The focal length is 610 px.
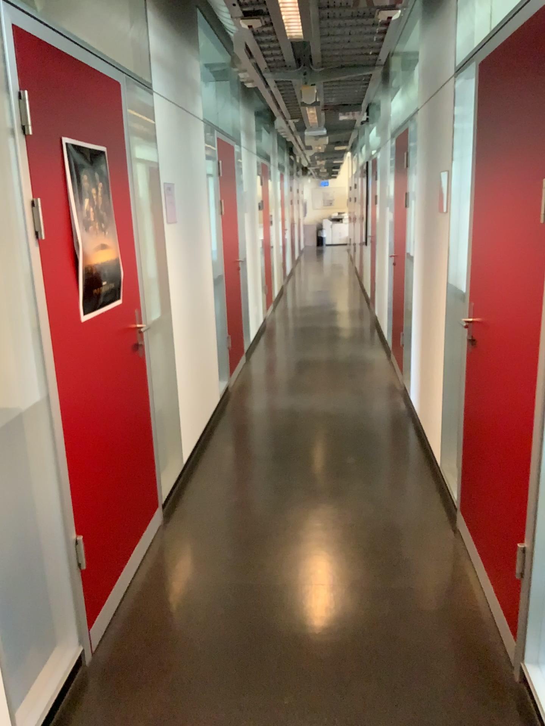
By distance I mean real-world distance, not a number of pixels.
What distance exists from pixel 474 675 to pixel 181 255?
2747 millimetres

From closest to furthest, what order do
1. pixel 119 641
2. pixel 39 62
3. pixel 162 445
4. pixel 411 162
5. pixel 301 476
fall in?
1. pixel 39 62
2. pixel 119 641
3. pixel 162 445
4. pixel 301 476
5. pixel 411 162

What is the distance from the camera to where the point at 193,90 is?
3.93 metres

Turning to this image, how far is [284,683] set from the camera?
2.05 m

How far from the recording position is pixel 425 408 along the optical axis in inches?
156

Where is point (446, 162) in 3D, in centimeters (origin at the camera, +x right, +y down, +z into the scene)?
(95, -105, 329)

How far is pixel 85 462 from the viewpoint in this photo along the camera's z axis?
7.18 ft

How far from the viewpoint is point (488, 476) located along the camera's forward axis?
7.46 feet

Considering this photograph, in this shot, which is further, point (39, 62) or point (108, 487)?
point (108, 487)

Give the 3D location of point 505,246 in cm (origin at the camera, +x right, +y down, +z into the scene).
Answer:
(80, -37, 208)

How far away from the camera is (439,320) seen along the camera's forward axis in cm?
346

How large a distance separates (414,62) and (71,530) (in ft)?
11.6

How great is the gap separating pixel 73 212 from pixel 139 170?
1115 millimetres

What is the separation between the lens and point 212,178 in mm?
4699

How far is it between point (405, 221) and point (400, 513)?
2366mm

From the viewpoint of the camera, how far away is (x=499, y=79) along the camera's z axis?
2012 millimetres

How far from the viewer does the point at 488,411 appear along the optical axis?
7.62 ft

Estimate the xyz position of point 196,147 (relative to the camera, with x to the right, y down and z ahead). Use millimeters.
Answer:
(-507, -1396, 4078)

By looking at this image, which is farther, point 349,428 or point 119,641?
point 349,428

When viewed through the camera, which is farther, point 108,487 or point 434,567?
point 434,567

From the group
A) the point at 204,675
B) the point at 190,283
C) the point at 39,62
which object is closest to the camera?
the point at 39,62

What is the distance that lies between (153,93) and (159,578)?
241 centimetres

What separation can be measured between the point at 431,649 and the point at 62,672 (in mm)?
1280
